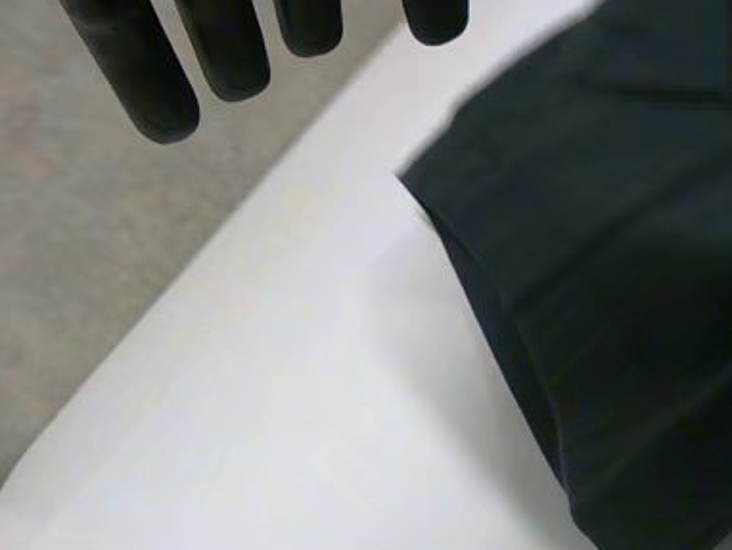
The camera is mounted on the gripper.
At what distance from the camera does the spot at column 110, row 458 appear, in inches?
~21.6 in.

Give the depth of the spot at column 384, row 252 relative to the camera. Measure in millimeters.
~446 mm.

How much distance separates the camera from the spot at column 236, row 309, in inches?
~21.7 in.

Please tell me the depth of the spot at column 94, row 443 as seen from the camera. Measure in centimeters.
~58.2 cm.

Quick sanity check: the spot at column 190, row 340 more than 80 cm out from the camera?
No.

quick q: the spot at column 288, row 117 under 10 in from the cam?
No.

